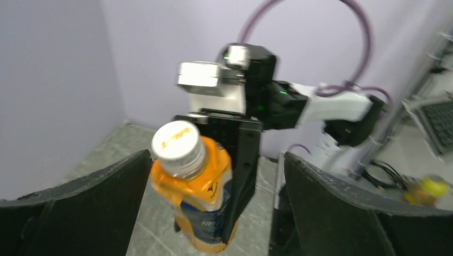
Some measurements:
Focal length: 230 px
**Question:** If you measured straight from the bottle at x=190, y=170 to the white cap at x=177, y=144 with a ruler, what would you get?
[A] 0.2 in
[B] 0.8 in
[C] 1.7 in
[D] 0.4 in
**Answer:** B

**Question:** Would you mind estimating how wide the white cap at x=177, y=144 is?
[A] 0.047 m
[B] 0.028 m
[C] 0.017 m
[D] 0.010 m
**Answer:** B

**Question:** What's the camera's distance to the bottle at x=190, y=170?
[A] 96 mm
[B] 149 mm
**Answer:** B

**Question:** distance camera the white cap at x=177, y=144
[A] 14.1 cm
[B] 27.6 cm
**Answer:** A

